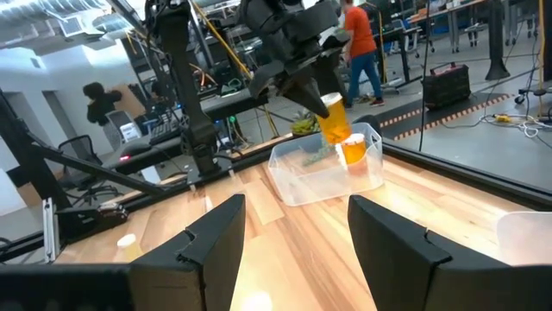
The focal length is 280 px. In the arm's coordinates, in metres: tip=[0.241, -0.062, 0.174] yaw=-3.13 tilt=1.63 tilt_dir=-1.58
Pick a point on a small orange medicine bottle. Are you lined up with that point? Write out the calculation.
Small orange medicine bottle: pixel (334, 117)
Going straight down, the gripper lands: below the image
Offset right in the image: about 0.070 m
Offset up in the image: about 0.310 m
Image right, in the arm's axes = (cos(yaw), sin(yaw)) = (cos(-3.13), sin(-3.13)) = (-1.000, -0.012)
Image up, in the arm's axes = (-sin(yaw), cos(yaw)) = (0.012, -1.000)
Move = offset right * image right + offset up * image up = 0.070 * (-1.000, -0.012) + 0.310 * (0.012, -1.000) = (-0.066, -0.311) m
Target = tip + move = (0.241, -0.062) + (-0.066, -0.311) = (0.175, -0.373) m
Length of the move = sqrt((-0.066)^2 + (-0.311)^2) = 0.318 m
Lined up (within 0.02 m)? 0.318 >= 0.02, so no
